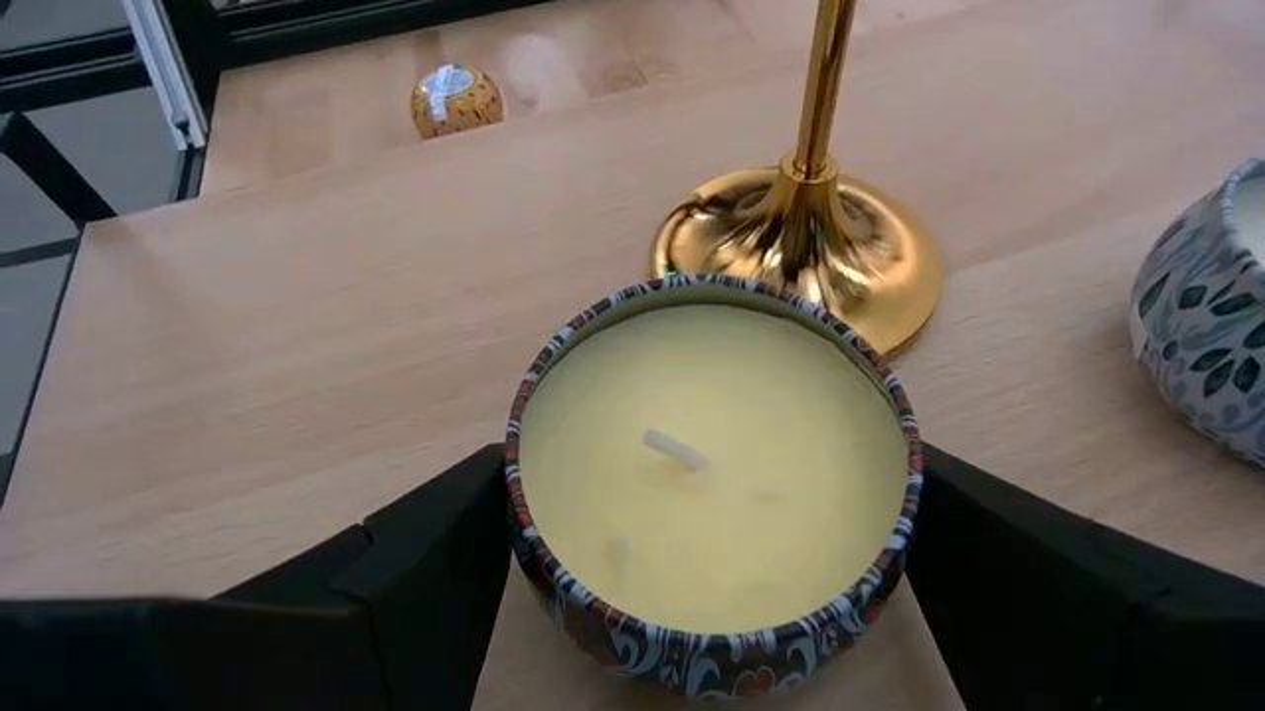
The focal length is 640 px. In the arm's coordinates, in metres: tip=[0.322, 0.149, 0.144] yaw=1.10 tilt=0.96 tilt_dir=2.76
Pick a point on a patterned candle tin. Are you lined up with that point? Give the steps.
Patterned candle tin: pixel (712, 474)
Spot straight below the gripper: (696, 468)
Gap right in the image ~ 0.002 m
Gap up in the image ~ -0.007 m
Image right, in the arm's axes = (cos(yaw), sin(yaw)) = (cos(1.10), sin(1.10)) = (0.454, 0.891)
Image up, in the arm's axes = (-sin(yaw), cos(yaw)) = (-0.891, 0.454)
Move = gap right * image right + gap up * image up = 0.002 * (0.454, 0.891) + (-0.007) * (-0.891, 0.454) = (0.007, -0.001) m
Target = tip + move = (0.322, 0.149) + (0.007, -0.001) = (0.329, 0.148) m
Length of the move = sqrt(0.007**2 + (-0.001)**2) = 0.007 m
Lined up (within 0.02 m)? 0.007 < 0.02, so yes
